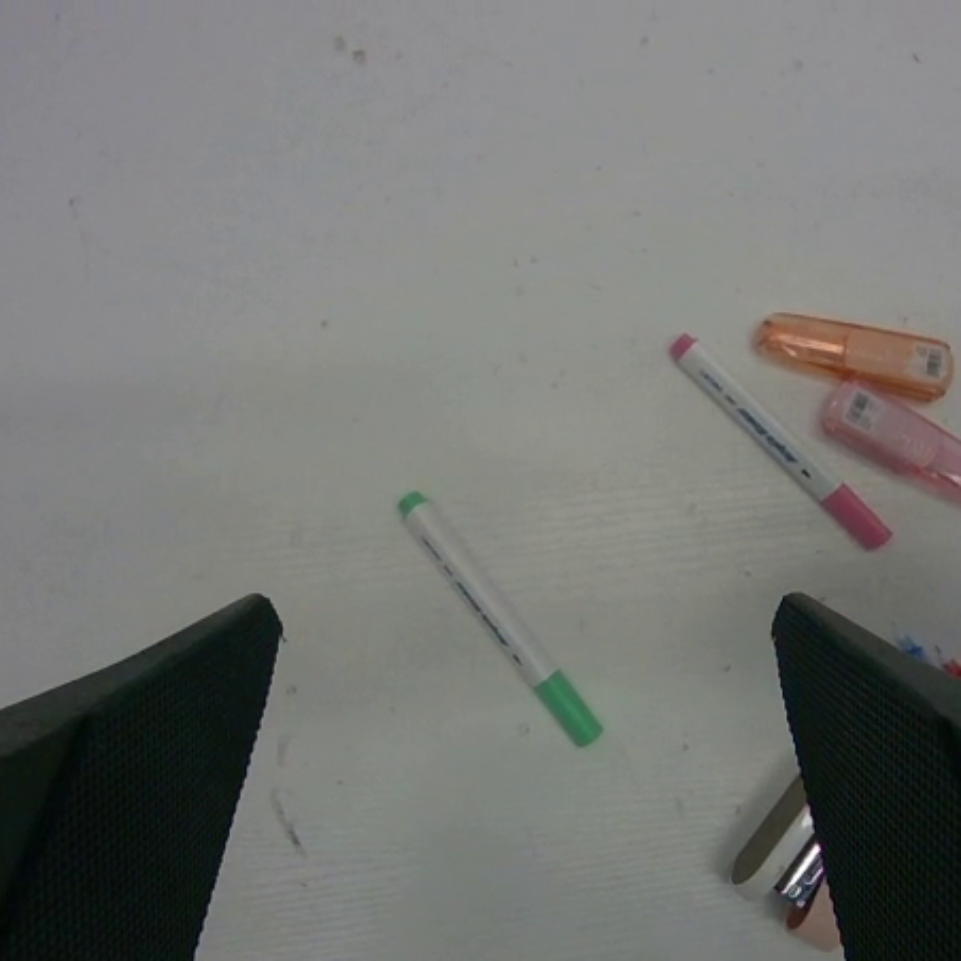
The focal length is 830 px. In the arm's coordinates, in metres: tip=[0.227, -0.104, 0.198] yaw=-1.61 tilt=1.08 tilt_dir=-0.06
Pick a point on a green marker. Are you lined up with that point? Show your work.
Green marker: at (500, 617)
Going straight down, the gripper lands at: (511, 688)
Error right in the picture: about -0.005 m
Error up in the picture: about 0.027 m
Picture right, in the arm's axes = (cos(yaw), sin(yaw)) = (cos(-1.61), sin(-1.61)) = (-0.039, -0.999)
Picture up, in the arm's axes = (-sin(yaw), cos(yaw)) = (0.999, -0.039)
Move = error right * picture right + error up * picture up = -0.005 * (-0.039, -0.999) + 0.027 * (0.999, -0.039) = (0.027, 0.004) m
Goal = tip + move = (0.227, -0.104) + (0.027, 0.004) = (0.254, -0.100) m
Distance to move = sqrt(0.027^2 + 0.004^2) = 0.027 m
Lined up (within 0.02 m)? 0.027 >= 0.02, so no
